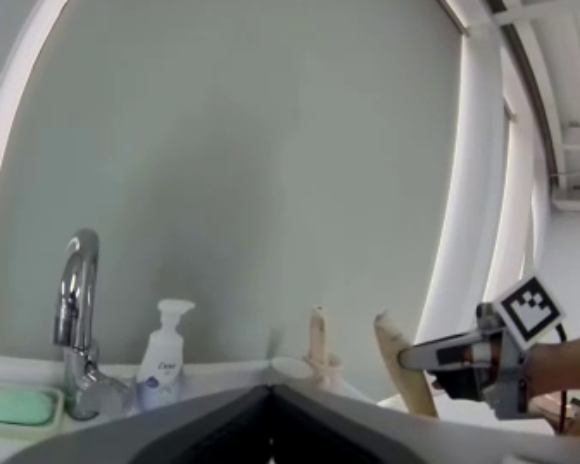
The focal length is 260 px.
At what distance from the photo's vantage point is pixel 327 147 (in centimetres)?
71.1

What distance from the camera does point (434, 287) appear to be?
117.5 centimetres

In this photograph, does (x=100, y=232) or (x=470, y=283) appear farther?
(x=470, y=283)

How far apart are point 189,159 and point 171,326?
0.341 meters

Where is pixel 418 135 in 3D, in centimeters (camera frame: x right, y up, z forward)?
(51.7, 39.4, 99.1)

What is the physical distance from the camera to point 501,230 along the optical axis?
1.764 m

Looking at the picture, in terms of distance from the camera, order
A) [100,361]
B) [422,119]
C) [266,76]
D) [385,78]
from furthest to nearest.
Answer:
1. [422,119]
2. [385,78]
3. [266,76]
4. [100,361]

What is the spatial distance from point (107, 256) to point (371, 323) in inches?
33.63

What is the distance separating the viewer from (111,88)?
402mm

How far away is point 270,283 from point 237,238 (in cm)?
14.5

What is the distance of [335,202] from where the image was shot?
74.1 centimetres

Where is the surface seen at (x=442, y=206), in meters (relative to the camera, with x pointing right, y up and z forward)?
(0.716, 0.132, 1.154)

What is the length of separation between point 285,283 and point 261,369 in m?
0.258

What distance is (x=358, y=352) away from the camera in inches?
34.30

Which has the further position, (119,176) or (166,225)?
(166,225)

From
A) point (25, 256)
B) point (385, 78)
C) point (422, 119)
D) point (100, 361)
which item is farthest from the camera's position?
point (422, 119)

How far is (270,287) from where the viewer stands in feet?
2.075

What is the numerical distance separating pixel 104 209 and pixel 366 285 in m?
0.781

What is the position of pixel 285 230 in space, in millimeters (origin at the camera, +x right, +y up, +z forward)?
(-10, 5, 649)

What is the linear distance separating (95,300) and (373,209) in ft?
2.638

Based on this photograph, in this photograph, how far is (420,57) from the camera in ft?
3.278

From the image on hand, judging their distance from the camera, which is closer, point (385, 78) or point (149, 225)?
point (149, 225)

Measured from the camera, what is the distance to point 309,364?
0.439 meters
